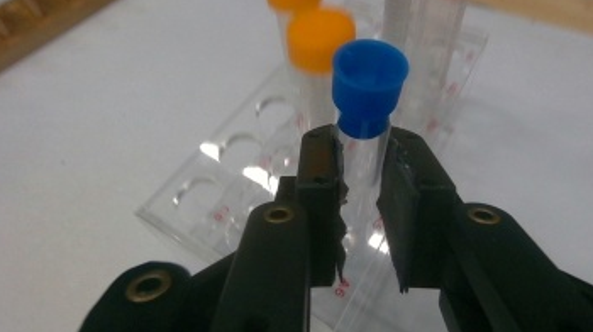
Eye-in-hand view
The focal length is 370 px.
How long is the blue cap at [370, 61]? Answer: about 0.019 meters
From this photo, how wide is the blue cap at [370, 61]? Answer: about 0.012 meters
